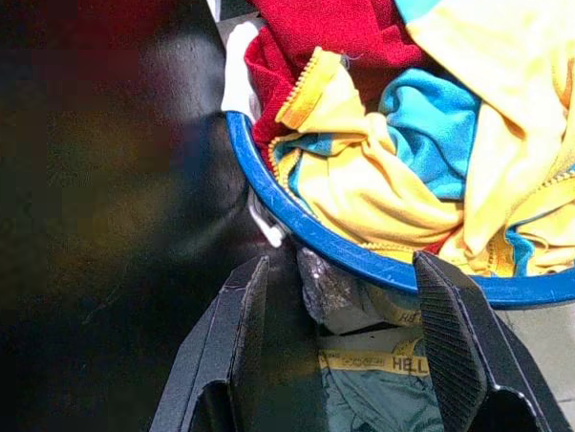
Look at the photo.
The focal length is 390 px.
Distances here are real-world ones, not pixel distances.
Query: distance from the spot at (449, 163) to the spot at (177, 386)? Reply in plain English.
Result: ~19.4 cm
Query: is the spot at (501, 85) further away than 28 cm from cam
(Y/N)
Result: N
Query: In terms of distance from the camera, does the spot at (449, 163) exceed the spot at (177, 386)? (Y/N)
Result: Y
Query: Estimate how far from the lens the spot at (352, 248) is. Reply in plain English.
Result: 21.4 cm from the camera.
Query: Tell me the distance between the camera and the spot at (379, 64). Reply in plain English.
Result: Depth: 23.3 cm.
